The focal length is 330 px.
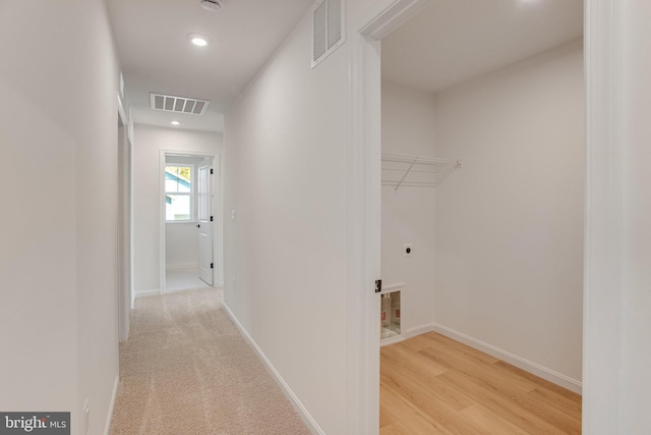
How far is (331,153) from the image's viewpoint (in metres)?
1.81

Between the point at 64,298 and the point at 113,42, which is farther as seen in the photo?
the point at 113,42

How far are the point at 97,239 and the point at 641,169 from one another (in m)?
2.12

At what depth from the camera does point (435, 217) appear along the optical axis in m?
3.63

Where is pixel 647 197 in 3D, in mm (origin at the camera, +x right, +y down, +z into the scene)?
(664, -42, 686)

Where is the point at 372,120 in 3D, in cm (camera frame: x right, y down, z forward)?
(22, -45, 156)

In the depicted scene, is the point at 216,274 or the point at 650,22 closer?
the point at 650,22

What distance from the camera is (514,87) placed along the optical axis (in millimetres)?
2877

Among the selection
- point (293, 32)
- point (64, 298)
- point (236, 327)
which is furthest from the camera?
point (236, 327)

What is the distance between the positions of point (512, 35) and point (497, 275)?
1964 mm

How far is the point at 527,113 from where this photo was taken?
2.79 m

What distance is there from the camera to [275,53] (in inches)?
103

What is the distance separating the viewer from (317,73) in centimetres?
195

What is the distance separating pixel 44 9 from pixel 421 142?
3177 mm

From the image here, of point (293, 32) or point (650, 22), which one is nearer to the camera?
point (650, 22)

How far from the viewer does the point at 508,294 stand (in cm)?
296

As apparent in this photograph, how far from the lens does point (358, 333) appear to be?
62.1 inches

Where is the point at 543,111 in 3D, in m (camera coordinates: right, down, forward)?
(1.75, -0.85, 2.67)

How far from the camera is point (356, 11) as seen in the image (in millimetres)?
1562

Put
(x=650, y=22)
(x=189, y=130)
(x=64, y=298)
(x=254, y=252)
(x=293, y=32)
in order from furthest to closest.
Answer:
(x=189, y=130), (x=254, y=252), (x=293, y=32), (x=64, y=298), (x=650, y=22)

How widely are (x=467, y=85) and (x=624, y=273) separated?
302 centimetres

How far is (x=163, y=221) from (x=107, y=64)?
338cm

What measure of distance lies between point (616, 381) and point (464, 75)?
9.88ft
